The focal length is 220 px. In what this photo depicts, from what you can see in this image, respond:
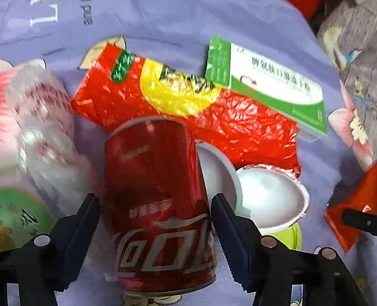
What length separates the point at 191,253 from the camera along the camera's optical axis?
97 mm

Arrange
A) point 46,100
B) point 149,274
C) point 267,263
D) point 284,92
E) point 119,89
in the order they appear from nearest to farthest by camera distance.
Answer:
point 267,263, point 149,274, point 46,100, point 119,89, point 284,92

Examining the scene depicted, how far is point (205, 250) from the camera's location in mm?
102

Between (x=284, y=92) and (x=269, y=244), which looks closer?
(x=269, y=244)

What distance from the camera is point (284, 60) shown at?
29.8 cm

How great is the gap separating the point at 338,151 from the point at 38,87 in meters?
0.355

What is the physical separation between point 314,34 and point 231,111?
19.44 inches

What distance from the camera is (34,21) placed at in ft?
0.594

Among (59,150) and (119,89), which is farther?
(119,89)

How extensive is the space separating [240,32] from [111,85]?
0.728 ft

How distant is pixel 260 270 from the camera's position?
6.7 centimetres

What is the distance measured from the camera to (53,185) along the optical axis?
95 mm

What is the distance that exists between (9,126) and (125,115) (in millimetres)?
99

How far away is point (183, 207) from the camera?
0.102 meters

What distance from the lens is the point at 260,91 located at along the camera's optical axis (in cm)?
20.8

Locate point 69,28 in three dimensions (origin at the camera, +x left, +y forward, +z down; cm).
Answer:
(13.3, 20.1, -14.6)

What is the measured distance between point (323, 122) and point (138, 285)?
25.4 cm

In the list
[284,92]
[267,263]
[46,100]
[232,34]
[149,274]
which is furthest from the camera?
[232,34]

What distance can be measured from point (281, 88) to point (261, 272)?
20.4cm

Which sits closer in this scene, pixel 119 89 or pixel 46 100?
pixel 46 100

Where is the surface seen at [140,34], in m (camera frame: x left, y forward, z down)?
(0.050, 0.217, -0.131)

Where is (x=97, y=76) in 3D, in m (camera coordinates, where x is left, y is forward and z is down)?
(0.072, 0.160, -0.062)

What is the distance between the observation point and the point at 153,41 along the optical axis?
0.206 meters
